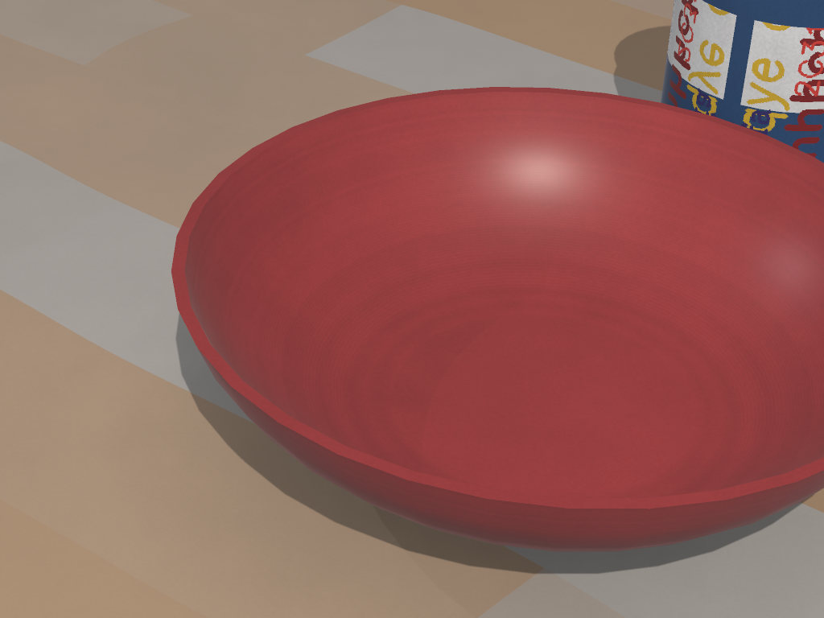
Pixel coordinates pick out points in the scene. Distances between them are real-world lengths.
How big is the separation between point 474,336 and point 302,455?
10.3cm

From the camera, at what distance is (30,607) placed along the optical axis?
1.128 feet

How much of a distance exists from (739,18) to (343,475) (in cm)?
18.8

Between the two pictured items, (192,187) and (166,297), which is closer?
(166,297)

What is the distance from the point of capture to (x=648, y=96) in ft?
1.82

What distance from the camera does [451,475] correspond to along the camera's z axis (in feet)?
1.24

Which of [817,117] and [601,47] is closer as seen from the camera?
[817,117]

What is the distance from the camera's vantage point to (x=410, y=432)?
391mm

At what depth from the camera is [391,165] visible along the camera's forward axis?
1.461ft

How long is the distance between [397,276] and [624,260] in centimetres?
6.2

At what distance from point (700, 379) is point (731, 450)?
0.03 meters

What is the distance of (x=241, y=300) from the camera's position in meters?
0.40

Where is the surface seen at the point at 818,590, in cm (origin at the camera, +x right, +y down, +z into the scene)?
(8.8, 6.1, 35.7)

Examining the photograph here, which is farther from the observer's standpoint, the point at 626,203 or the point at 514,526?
the point at 626,203

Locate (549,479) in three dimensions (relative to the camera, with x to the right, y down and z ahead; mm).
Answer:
(32, 39, 379)

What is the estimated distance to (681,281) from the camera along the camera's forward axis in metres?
0.44

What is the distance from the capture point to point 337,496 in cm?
37.7
